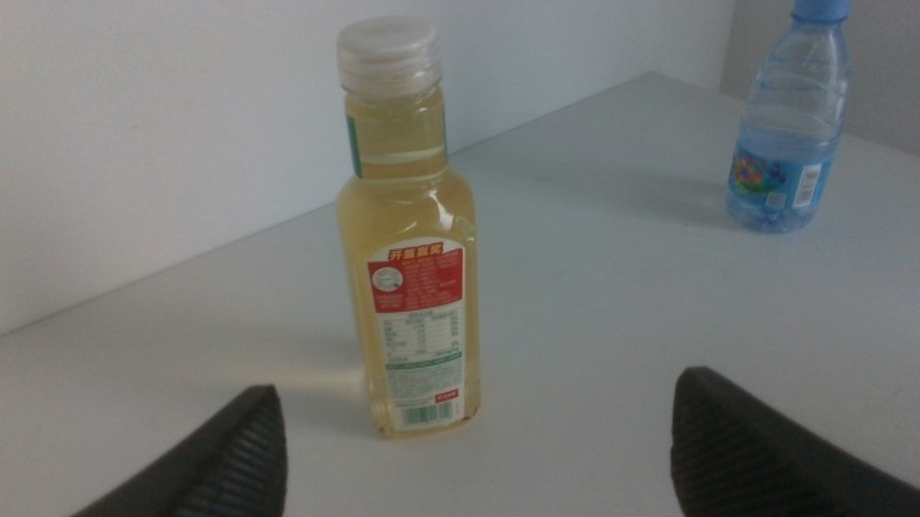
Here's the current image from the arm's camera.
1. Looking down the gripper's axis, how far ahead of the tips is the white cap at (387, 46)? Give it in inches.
6in
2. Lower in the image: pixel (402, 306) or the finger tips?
the finger tips
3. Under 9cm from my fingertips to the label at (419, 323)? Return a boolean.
false
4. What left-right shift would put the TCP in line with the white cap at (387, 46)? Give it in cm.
left by 3cm
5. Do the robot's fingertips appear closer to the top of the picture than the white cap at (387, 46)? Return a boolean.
false
